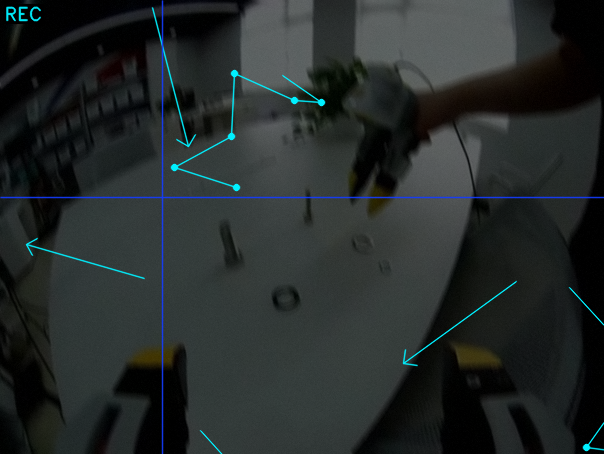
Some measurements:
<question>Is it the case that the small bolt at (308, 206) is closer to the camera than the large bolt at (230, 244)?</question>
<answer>no</answer>
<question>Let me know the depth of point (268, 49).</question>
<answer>It's about 2999 millimetres away.</answer>
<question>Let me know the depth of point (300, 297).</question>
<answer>That's 291 millimetres.</answer>
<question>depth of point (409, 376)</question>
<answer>Close to 196 millimetres.</answer>
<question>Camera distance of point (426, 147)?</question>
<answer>It's roughly 928 millimetres from the lens.</answer>
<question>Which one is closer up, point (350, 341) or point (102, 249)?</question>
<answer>Point (350, 341) is the nearer one.</answer>
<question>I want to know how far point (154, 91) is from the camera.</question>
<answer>Depth: 3479 millimetres.</answer>
